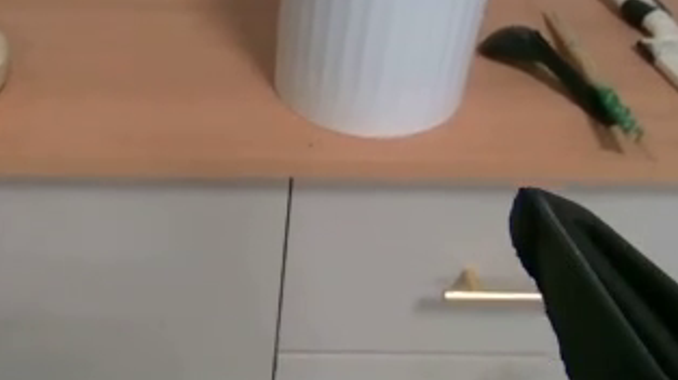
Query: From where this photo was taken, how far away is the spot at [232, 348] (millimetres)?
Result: 615
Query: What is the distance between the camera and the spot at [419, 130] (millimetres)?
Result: 494
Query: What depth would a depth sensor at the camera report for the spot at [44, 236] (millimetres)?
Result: 500
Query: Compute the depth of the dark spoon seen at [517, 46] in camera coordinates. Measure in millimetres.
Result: 588
